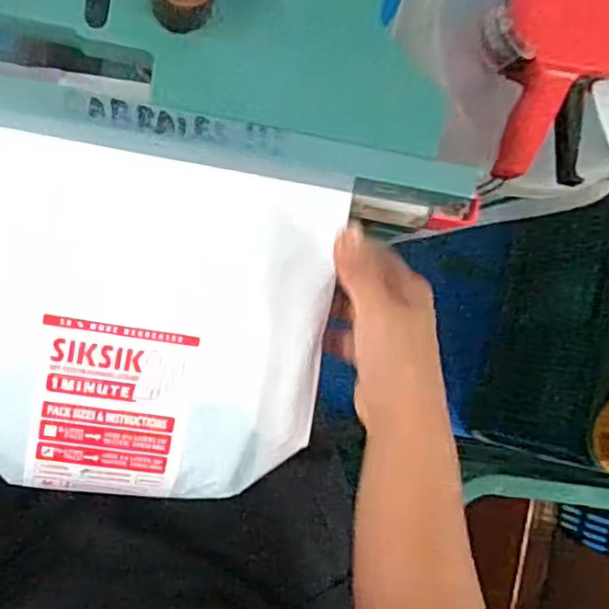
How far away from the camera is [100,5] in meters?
0.342

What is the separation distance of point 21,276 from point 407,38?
432mm

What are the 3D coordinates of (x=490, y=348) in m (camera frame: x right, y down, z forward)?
(0.288, 0.078, 1.150)

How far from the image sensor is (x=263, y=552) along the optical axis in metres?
0.419

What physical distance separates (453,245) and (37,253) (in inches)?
35.90

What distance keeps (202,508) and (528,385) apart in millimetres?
772

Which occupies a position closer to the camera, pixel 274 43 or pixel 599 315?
pixel 274 43

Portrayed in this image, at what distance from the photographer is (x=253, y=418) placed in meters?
0.410

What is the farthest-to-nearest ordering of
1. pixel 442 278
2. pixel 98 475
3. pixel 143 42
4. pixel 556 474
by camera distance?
1. pixel 442 278
2. pixel 556 474
3. pixel 98 475
4. pixel 143 42

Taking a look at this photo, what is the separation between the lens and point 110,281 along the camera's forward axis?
38.0cm

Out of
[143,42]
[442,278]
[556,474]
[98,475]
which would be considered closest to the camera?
[143,42]

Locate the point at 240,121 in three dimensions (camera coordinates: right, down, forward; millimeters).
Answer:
(-38, -96, 364)

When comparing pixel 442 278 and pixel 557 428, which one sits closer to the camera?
pixel 557 428

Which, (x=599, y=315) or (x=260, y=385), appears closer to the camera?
(x=260, y=385)

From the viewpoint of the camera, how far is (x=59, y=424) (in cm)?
36.9

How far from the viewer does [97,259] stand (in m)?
0.378

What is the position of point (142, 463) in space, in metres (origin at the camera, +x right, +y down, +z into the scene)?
(-0.103, 0.100, 0.392)

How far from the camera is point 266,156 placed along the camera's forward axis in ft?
1.206

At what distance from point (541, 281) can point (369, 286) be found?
78.2 centimetres

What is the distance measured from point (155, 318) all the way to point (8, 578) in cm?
19.6

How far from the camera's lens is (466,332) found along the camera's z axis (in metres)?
1.180

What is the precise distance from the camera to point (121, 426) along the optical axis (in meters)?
0.382

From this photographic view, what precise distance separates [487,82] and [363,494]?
418 mm
